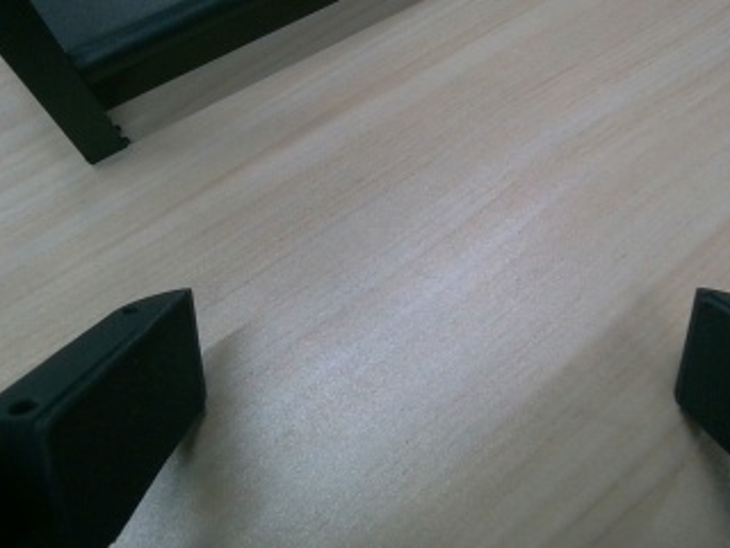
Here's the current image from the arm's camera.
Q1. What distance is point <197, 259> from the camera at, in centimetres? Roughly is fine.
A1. 15 centimetres

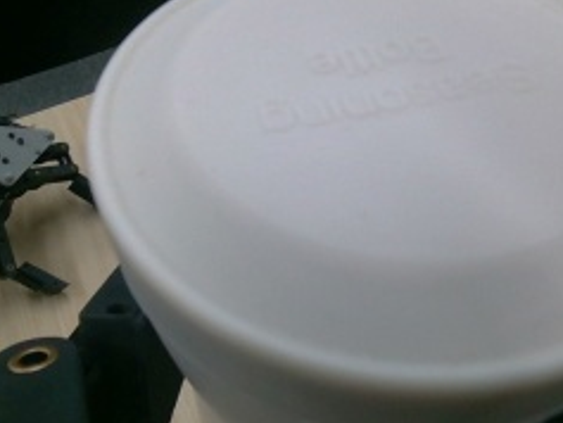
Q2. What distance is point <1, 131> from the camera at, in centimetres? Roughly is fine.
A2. 41 centimetres

